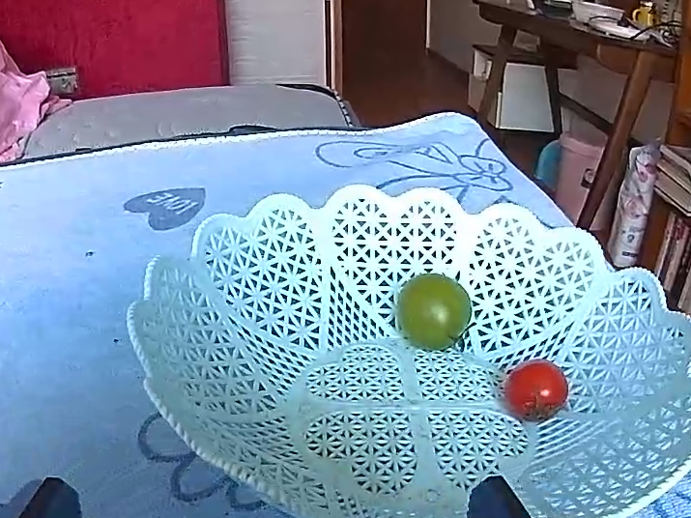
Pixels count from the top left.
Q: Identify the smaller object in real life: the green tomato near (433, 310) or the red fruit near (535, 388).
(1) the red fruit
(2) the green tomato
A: (1) the red fruit
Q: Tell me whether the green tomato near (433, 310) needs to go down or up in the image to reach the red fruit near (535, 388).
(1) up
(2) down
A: (2) down
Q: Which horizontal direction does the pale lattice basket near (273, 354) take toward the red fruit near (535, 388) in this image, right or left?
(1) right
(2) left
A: (1) right
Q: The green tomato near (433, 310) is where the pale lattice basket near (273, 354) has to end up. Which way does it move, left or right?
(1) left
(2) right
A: (2) right
